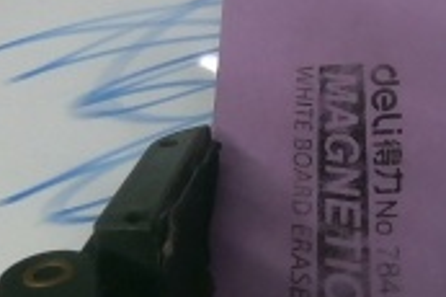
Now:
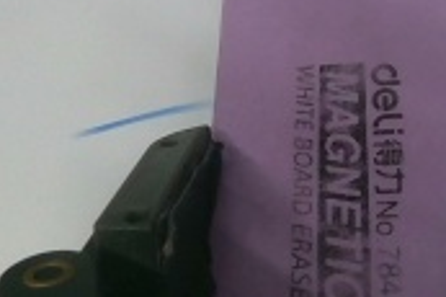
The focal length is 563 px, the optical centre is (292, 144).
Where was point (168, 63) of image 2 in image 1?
[23, 3]
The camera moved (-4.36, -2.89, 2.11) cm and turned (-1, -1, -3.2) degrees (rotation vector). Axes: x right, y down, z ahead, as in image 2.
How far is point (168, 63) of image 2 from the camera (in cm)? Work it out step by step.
Match in image 1: (23, 3)
Lens distortion: small
With the camera's turn undone = (23, 3) rotated by (1, 1, 3.2) degrees = (42, -21)
Disparity in x = 42 - 168 = -126 px
Pixels from centre = 42 - 292 = -250 px
Depth = (focal length * move right - pixels from centre * move ahead) / disparity = (563 * (-4.36) - (-250) * 2.11) / (-126) = (-2454.68 - (-527.5)) / (-126) = -1927.18 / (-126) = 15.3 cm
